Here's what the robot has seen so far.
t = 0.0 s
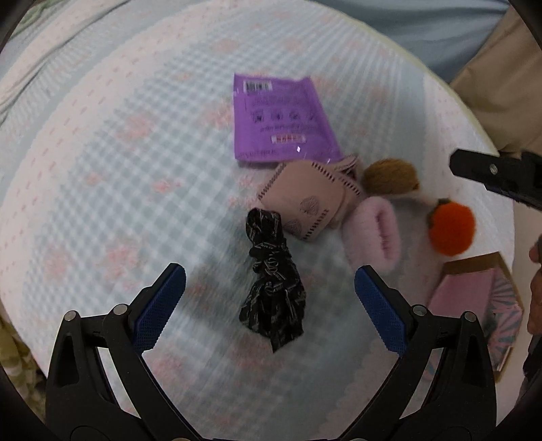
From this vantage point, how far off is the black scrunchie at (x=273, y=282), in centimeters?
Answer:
It's roughly 17 cm from the lens.
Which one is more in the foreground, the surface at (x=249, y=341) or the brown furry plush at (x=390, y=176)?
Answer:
the surface at (x=249, y=341)
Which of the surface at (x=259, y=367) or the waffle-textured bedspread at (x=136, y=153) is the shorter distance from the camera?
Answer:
The surface at (x=259, y=367), it seems.
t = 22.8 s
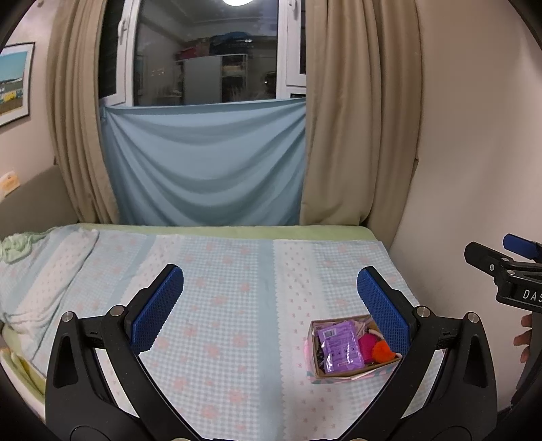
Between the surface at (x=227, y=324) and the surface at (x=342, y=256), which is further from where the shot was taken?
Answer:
I think the surface at (x=342, y=256).
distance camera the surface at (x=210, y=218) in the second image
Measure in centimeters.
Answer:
Roughly 125 cm.
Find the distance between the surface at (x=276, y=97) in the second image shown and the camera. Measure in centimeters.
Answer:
About 93 cm from the camera.
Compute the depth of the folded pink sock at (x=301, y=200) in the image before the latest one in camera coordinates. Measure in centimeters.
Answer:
It's roughly 20 cm from the lens.
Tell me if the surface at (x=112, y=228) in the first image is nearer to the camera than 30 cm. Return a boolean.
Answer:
true
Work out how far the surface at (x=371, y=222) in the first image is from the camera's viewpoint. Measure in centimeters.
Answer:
Its depth is about 19 cm.
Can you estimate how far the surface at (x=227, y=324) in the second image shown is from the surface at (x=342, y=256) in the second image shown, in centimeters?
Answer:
Around 59 cm.
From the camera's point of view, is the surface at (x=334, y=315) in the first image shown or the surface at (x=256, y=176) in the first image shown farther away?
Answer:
It's the surface at (x=256, y=176) in the first image shown.
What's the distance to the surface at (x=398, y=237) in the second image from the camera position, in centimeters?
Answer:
It's roughly 104 cm from the lens.
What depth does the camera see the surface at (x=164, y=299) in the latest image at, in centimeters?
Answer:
I'd estimate 8 cm.
